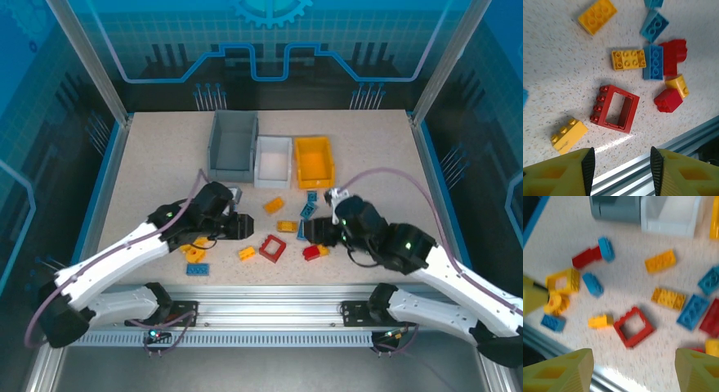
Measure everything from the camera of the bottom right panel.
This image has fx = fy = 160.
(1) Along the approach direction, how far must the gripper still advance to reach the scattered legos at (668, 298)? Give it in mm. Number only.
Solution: 212
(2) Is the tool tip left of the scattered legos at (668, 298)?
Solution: Yes.
